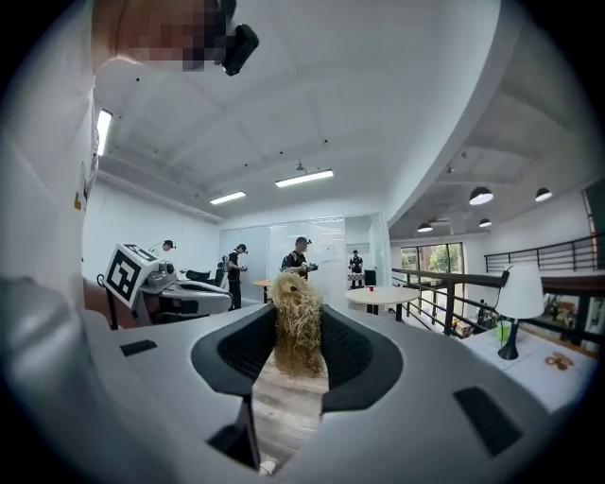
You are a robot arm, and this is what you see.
The scrubber at x=298, y=331: less than 18cm from camera?
yes
Does point x=314, y=130 lie beyond 500cm of the camera?
no
Which has more distance from the camera: point x=188, y=276 or point x=337, y=277?
point x=337, y=277
Who's farther from the camera here, point x=255, y=248 or point x=199, y=157?
point x=255, y=248
Point x=315, y=229: less than 180cm from camera?
no
What's the distance to point x=192, y=163 from the camera position (centimeters)?
308cm
